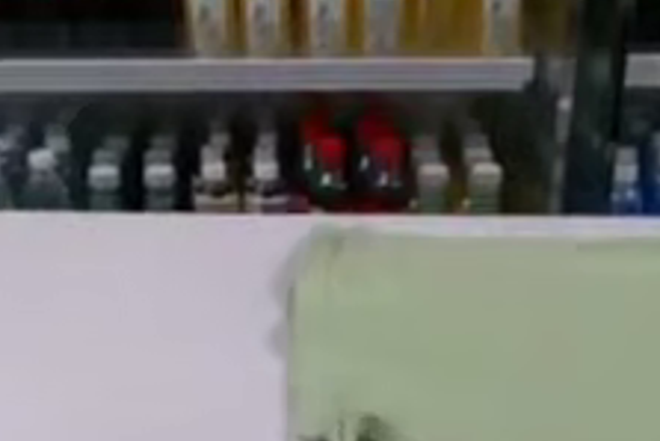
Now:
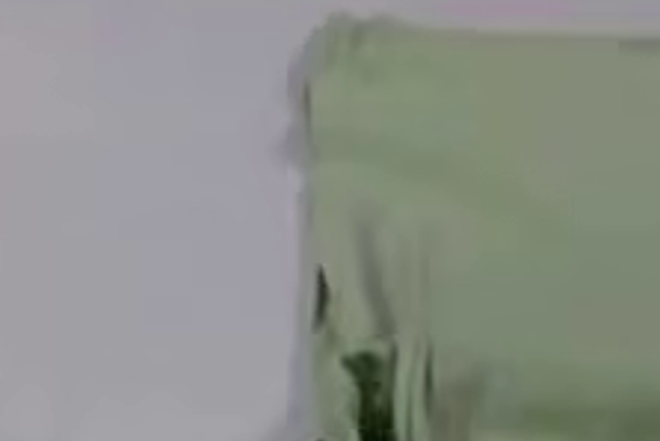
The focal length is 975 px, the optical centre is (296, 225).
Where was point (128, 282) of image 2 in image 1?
out of view
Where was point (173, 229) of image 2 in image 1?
out of view
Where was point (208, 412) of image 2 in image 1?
out of view
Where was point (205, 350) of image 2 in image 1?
out of view
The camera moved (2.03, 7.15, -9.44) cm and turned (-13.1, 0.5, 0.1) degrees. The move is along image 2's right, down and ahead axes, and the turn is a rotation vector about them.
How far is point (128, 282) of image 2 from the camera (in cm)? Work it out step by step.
Match in image 1: out of view, so can't triangulate
Depth ≈ 32.9 cm
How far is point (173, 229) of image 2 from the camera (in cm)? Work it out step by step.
Match in image 1: out of view, so can't triangulate
Depth ≈ 35.3 cm
